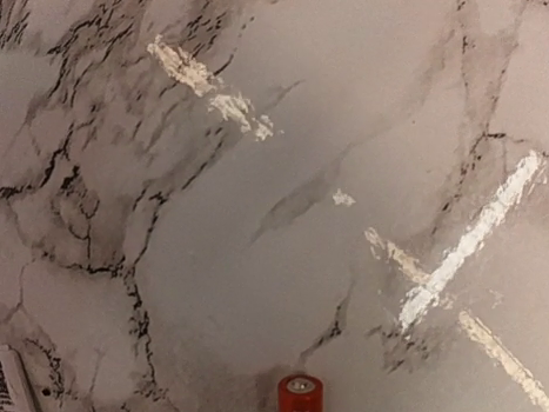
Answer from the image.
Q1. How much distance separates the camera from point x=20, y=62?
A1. 8.7 cm

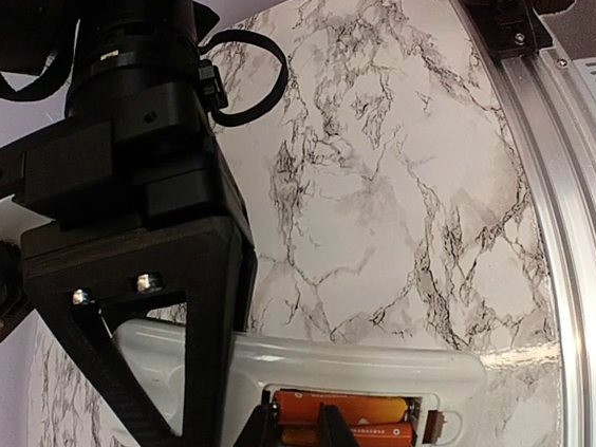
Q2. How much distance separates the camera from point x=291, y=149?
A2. 35.5 cm

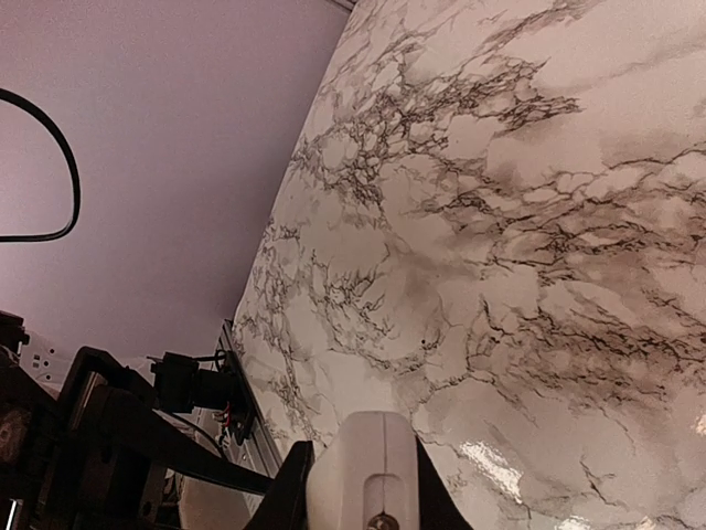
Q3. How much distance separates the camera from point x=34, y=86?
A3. 48.8 cm

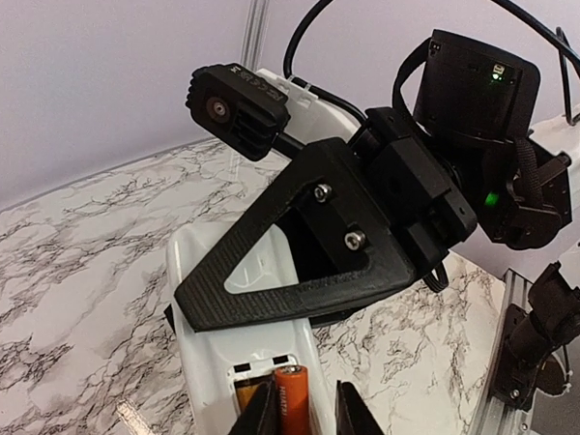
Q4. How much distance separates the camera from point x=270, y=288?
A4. 11.2 cm

